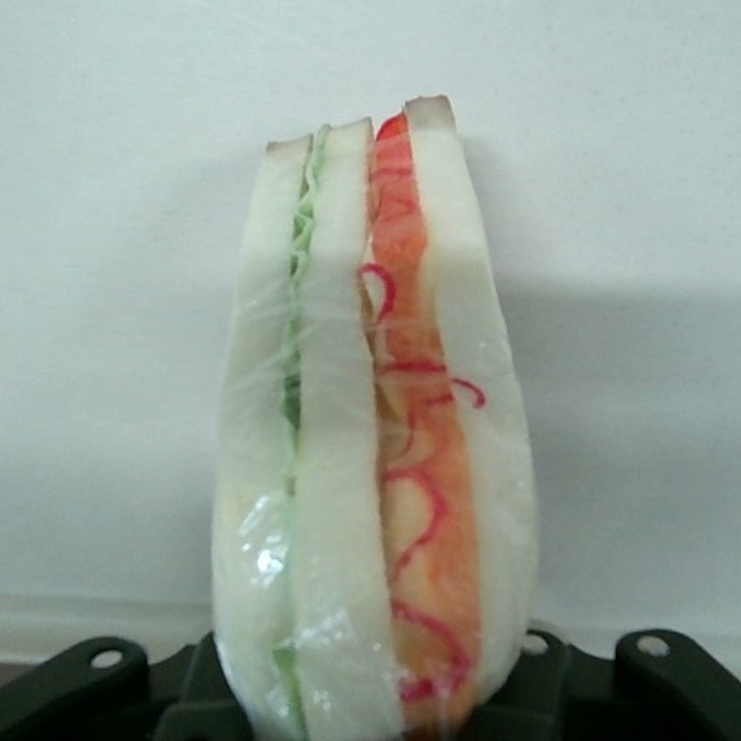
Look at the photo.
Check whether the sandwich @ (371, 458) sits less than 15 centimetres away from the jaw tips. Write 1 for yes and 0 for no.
1
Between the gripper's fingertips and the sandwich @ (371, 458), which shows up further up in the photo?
the sandwich @ (371, 458)
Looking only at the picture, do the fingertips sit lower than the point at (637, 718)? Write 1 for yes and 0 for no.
0
